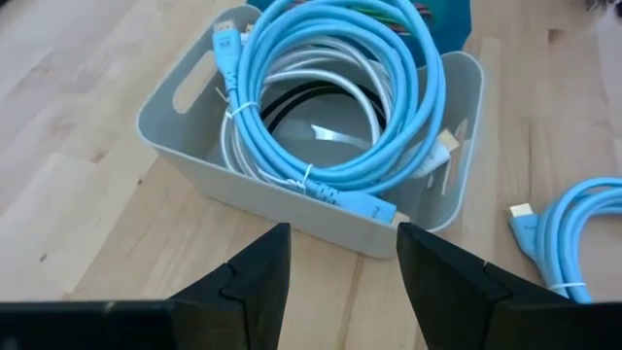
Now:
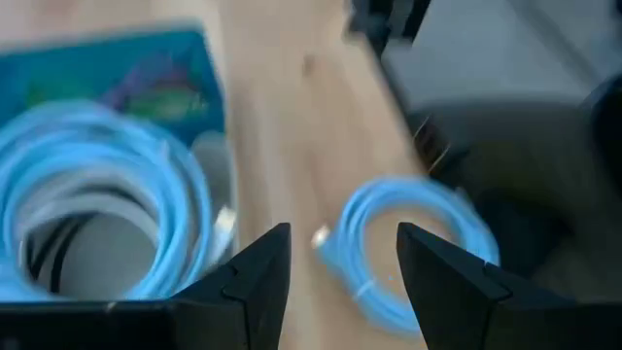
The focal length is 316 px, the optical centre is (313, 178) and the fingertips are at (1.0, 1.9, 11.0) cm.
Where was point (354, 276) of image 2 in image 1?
[557, 273]
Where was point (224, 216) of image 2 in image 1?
[447, 134]
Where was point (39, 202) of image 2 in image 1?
[293, 59]
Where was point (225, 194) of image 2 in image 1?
[451, 118]
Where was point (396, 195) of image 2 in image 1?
out of view
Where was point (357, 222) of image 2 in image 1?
[574, 222]
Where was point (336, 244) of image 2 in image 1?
[541, 232]
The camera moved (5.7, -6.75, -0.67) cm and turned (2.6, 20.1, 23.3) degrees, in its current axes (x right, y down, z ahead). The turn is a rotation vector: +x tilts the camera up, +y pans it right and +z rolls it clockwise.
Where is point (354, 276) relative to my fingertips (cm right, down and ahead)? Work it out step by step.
Same point in image 1: (557, 273)
Lens distortion: small
Without the rotation = (557, 273) rotated by (-2.6, -20.1, -23.3) degrees = (432, 203)
Parallax in x = 432 - 354 = 78 px
Pixels from centre = 432 - 313 = 119 px
Depth = (focal length · move right - pixels from centre · move ahead) / parallax = (316 · 5.7 - 119 · (-0.67)) / 78 = (1801.2 - (-79.73)) / 78 = 1880.93 / 78 = 24.1 cm
Right of the camera = (x - centre x) · depth / focal length = (354 - 313) · 24.1 / 316 = 3.1 cm
Down from the camera = (y - centre y) · depth / focal length = (276 - 178) · 24.1 / 316 = 7.5 cm
Offset = (right, down, depth) - fingertips = (3.1, 7.5, 24.1) - (1.0, 1.9, 11.0) = (2.1, 5.6, 13.1) cm
If I closed now, would that point be between the fingertips? no
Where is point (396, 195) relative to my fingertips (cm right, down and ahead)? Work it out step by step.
Same point in image 1: out of view, so can't triangulate
Depth ≈ 28.6 cm
Right of the camera = (x - centre x) · depth / focal length = (396 - 313) · 28.6 / 316 = 7.5 cm
Down from the camera = (y - centre y) · depth / focal length = (195 - 178) · 28.6 / 316 = 1.5 cm
Offset = (right, down, depth) - fingertips = (7.5, 1.5, 28.6) - (1.0, 1.9, 11.0) = (6.5, -0.4, 17.6) cm
If I closed now, would that point be between the fingertips? no
